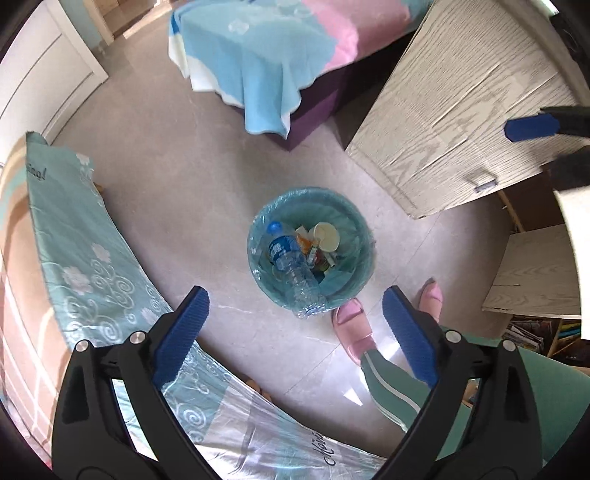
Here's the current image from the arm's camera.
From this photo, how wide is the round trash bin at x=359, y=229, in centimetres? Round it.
25 cm

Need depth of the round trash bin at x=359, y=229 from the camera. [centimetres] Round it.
46 cm

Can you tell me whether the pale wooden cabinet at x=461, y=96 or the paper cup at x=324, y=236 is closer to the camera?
The pale wooden cabinet

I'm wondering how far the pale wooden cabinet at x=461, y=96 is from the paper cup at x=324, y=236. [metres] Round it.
0.46 m

